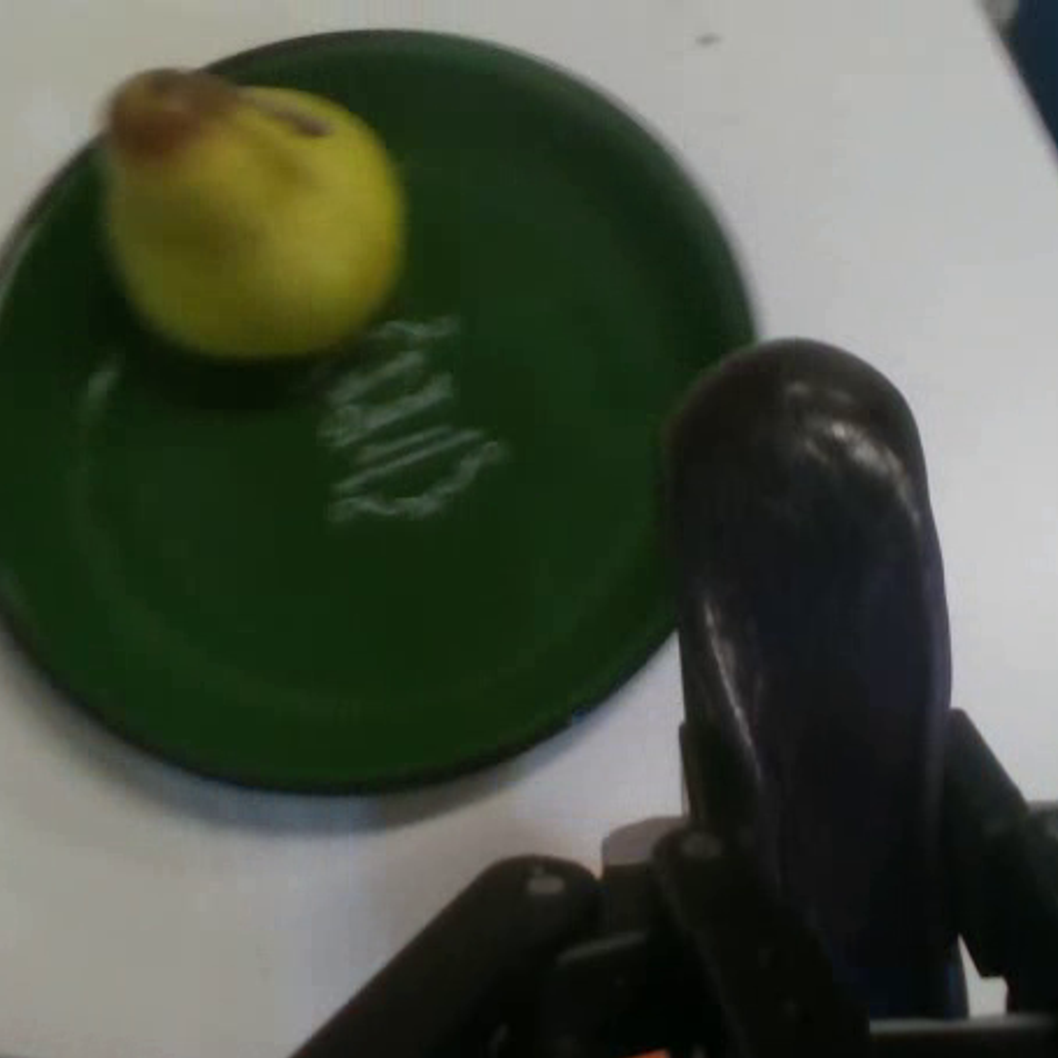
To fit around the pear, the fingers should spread 3.2 inches.
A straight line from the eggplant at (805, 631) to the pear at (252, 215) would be 9.9 inches long.
